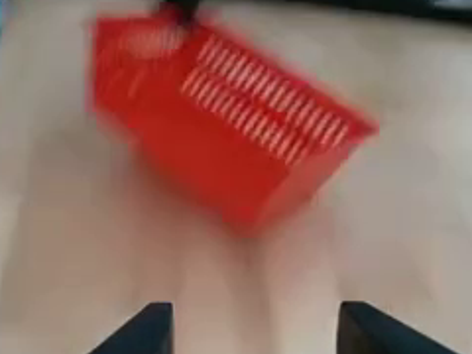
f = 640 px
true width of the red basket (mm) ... 95
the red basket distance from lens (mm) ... 340
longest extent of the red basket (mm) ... 152
